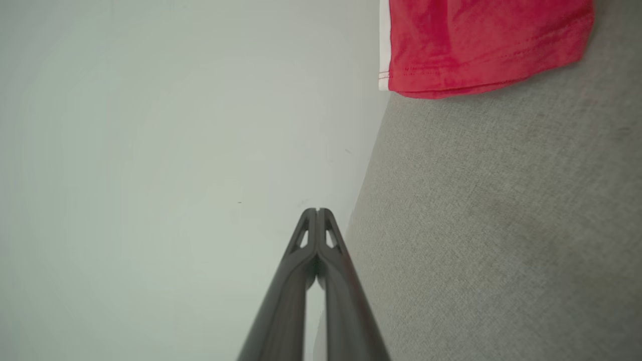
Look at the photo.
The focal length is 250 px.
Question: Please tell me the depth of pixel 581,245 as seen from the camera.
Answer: 4.5 inches from the camera.

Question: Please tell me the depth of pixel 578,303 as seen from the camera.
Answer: 4.4 inches from the camera.

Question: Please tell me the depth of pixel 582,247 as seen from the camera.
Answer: 4.5 inches from the camera.

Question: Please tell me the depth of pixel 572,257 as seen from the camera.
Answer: 4.6 inches from the camera.

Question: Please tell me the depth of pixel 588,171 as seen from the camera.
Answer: 4.5 inches from the camera.

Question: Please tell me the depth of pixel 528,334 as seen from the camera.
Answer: 5.1 inches from the camera.

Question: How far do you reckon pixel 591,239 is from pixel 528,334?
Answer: approx 2.4 inches

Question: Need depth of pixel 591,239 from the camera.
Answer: It's 4.4 inches away.

